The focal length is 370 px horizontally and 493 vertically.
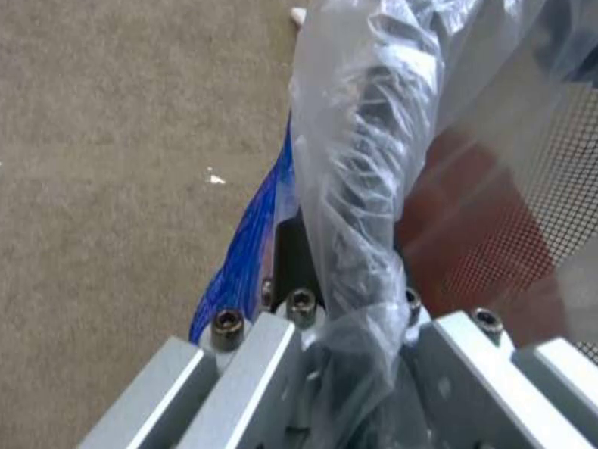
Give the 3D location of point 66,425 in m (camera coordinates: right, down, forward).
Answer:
(-0.215, 0.139, 0.340)

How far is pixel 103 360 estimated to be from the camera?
370mm

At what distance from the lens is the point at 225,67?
0.60 meters

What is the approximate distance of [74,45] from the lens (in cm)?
50.7

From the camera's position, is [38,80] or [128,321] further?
[38,80]

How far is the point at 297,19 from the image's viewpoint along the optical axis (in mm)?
700

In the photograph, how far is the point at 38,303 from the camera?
36.7 centimetres

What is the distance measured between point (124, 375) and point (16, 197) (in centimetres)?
19.4

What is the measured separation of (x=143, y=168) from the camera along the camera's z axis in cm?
46.9

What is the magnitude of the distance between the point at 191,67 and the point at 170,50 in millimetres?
39

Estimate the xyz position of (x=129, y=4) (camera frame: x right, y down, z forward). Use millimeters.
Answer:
(-270, -263, 578)

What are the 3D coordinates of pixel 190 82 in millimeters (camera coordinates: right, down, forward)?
(-165, -162, 556)

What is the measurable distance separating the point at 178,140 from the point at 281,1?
357 millimetres

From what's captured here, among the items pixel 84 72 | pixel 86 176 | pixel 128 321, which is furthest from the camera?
pixel 84 72

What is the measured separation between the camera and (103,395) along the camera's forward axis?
0.36 m

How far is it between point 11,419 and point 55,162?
0.21 m

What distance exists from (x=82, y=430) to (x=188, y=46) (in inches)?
17.09

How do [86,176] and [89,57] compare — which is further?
[89,57]

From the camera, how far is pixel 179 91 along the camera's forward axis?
540 mm

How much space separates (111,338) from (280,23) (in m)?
0.52

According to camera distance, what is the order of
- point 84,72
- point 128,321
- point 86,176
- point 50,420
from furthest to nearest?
point 84,72
point 86,176
point 128,321
point 50,420

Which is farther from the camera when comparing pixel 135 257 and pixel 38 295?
pixel 135 257

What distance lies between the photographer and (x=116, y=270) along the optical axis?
0.41 metres
